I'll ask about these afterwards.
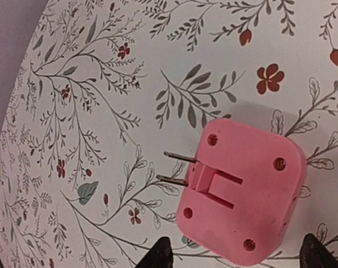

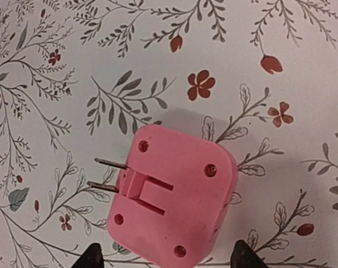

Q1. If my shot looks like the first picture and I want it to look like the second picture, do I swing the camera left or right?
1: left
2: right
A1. 2: right

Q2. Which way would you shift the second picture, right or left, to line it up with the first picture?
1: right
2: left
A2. 1: right

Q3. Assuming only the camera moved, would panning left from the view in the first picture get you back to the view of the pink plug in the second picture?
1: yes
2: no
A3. 2: no

